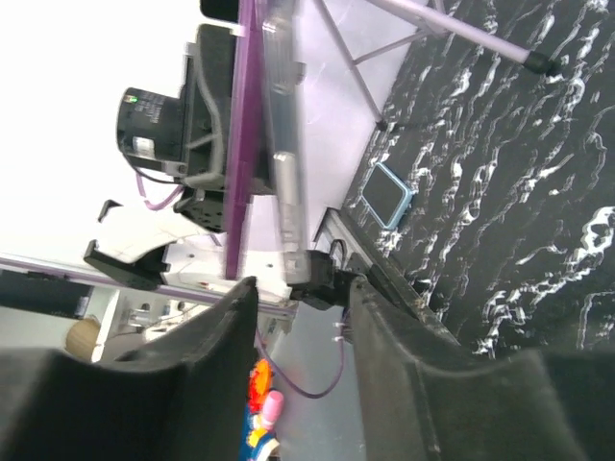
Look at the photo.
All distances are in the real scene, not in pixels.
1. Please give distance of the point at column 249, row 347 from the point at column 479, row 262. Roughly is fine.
~15 in
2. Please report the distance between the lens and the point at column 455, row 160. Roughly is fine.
~21 in
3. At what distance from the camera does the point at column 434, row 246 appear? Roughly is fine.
~21 in
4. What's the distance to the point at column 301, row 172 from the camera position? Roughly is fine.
~5 in
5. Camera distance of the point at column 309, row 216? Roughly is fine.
~36 in
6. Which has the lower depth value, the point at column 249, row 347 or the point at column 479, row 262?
the point at column 249, row 347
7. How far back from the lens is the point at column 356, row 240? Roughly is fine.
~29 in
